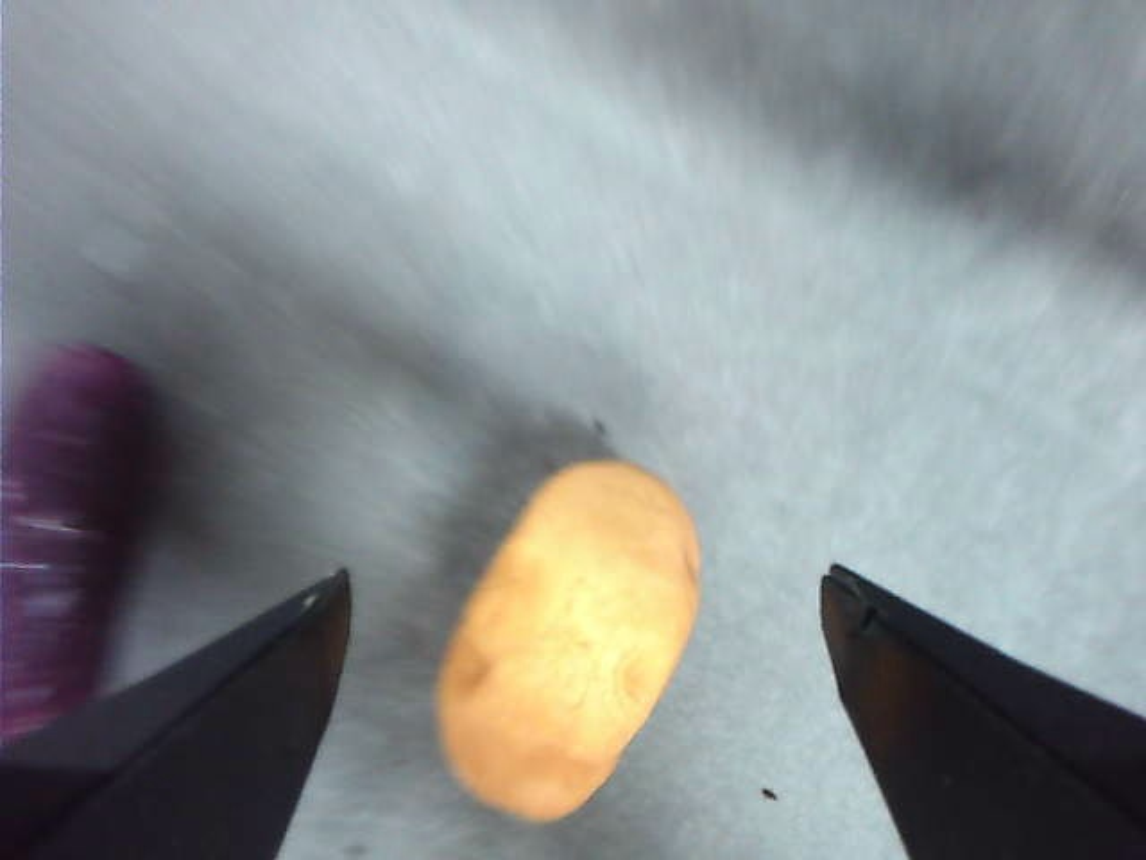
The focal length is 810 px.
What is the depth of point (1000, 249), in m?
0.257
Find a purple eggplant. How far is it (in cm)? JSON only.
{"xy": [63, 518], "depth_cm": 22.6}
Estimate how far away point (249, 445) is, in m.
0.259
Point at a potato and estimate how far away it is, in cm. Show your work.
Pixel: (570, 635)
Opposite edges: (477, 796), (661, 483)
Apparent size = sqrt((661 - 477)^2 + (796 - 483)^2) = 363 px
Real size ≈ 9.1 cm
Distance = focal length * real size / apparent size = 810 * 9.1 / 363 = 20.3 cm
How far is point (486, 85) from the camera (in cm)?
26.9
